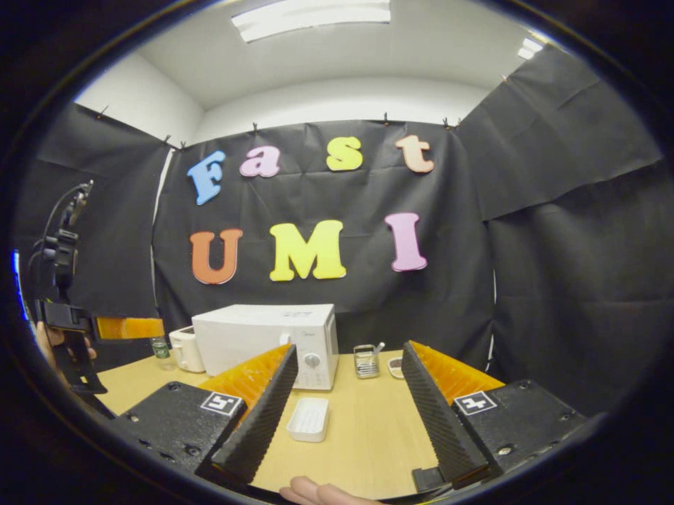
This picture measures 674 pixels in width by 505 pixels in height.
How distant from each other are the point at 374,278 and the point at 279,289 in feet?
1.49

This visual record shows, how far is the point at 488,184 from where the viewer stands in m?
0.91

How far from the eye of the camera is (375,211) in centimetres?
107.2

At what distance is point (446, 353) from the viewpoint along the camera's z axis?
0.94 metres

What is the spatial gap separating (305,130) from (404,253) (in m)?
1.00

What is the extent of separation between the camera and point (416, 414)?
0.37m

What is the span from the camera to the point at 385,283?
3.283 feet

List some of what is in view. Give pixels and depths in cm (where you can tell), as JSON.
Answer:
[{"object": "small wire basket", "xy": [366, 360]}, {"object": "small white tray", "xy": [309, 419], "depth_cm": 34.2}]

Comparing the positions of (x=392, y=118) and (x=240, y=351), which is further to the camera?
(x=392, y=118)

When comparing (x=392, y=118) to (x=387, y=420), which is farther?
(x=392, y=118)

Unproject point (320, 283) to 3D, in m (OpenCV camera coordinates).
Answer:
(-0.077, 0.164, 1.028)

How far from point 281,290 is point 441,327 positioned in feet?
2.65

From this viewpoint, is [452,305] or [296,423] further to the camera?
[452,305]

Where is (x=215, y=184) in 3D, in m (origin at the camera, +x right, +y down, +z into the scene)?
(-0.703, -0.447, 1.113)

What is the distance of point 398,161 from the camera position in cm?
110.3

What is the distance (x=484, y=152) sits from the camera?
2.912 ft

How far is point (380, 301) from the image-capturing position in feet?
3.25

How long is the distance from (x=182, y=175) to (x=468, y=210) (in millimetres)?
1663
